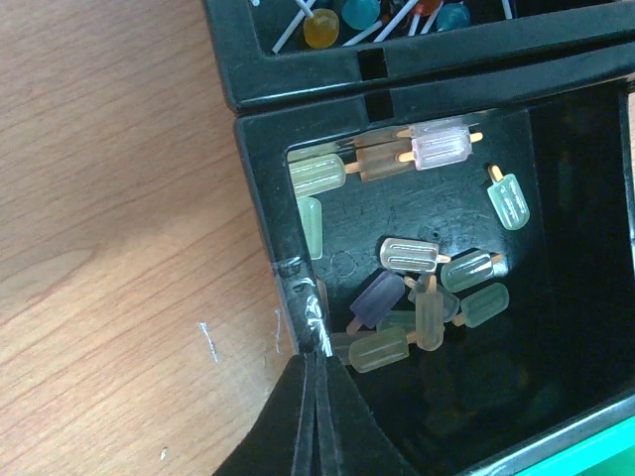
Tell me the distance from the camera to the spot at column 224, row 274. 164 mm
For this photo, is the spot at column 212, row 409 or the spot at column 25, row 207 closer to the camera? the spot at column 25, row 207
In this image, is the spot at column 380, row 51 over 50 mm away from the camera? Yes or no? yes
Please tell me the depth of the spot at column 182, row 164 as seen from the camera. 154 mm
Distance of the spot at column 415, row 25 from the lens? 166 mm
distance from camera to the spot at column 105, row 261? 150 mm
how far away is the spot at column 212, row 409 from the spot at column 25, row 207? 109 mm
